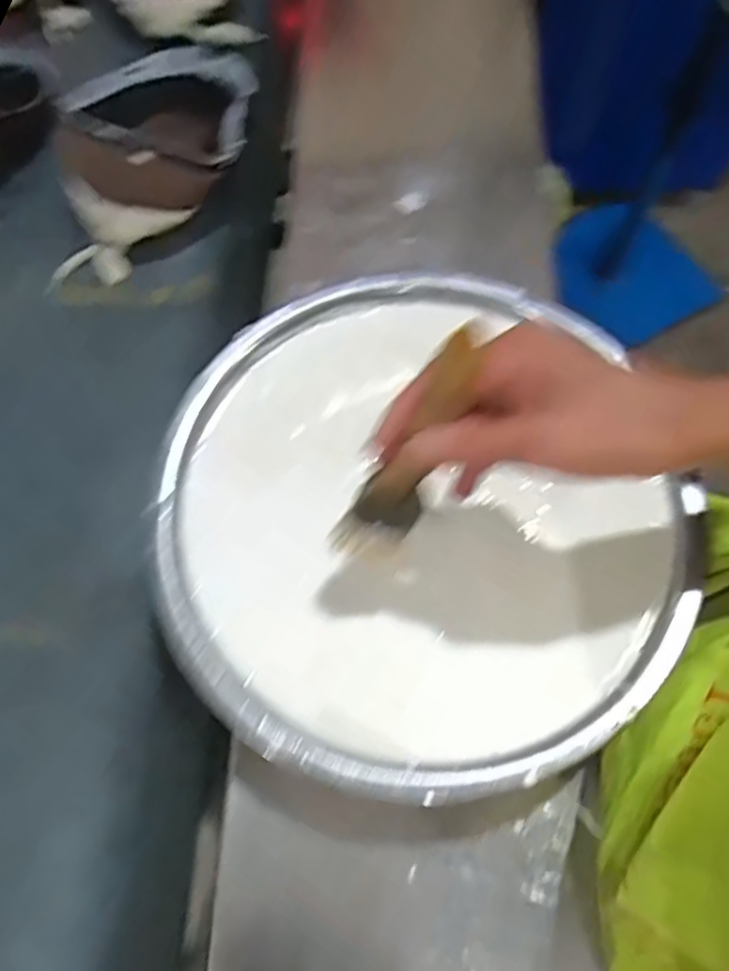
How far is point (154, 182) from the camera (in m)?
0.577
